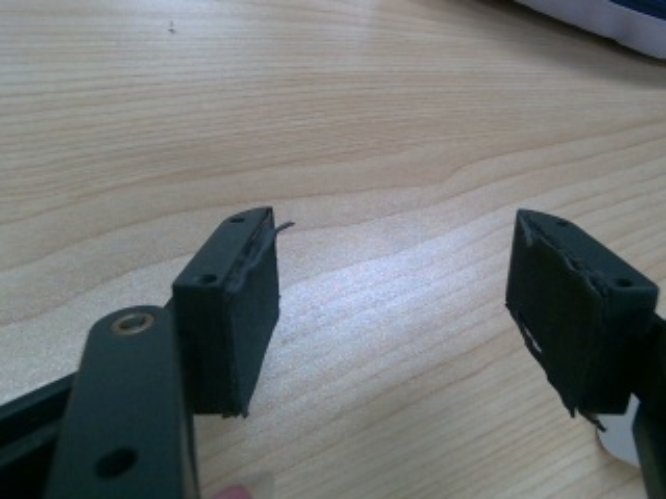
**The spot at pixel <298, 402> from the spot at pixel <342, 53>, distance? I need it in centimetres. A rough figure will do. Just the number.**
14

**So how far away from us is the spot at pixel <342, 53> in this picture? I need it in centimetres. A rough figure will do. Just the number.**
19

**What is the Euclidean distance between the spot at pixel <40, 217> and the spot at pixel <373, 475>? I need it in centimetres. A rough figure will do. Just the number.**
11

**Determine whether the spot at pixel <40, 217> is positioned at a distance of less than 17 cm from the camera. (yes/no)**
Yes

